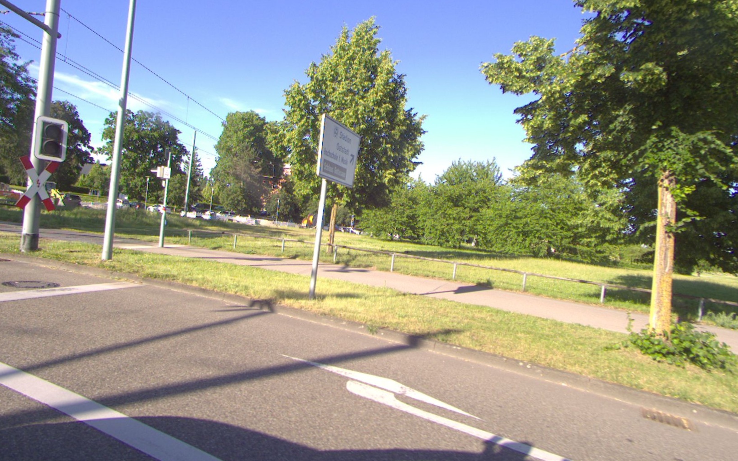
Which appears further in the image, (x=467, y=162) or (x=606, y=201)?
(x=467, y=162)

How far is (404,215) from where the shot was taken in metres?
51.4

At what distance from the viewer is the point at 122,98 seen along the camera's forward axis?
34.6 feet

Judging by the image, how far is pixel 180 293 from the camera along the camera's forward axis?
832 centimetres

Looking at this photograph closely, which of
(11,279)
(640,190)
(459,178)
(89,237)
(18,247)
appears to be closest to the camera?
(11,279)

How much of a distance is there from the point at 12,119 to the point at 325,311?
1478 inches

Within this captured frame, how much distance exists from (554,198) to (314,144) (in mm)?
24221

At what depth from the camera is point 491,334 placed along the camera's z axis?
8076 mm

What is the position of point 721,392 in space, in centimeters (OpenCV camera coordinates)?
(447, 198, 576)

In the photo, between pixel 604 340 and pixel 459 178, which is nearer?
pixel 604 340

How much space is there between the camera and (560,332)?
8876mm

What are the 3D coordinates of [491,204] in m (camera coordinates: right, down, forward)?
(11.15, -2.24, 41.13)

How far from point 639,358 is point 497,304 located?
467cm

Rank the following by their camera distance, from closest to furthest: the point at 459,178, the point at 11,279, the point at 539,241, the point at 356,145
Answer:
the point at 11,279
the point at 356,145
the point at 539,241
the point at 459,178

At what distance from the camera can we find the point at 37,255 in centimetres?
1000

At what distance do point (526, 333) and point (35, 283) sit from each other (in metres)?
8.67

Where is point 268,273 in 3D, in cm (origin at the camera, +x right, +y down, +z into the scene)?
(-263, 109, 1156)

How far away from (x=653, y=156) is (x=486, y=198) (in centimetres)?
3930

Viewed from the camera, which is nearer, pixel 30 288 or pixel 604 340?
pixel 30 288

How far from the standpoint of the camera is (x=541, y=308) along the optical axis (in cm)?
1167

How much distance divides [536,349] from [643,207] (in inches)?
342

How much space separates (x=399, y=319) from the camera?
7891 mm

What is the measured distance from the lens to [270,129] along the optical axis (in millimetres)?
19770
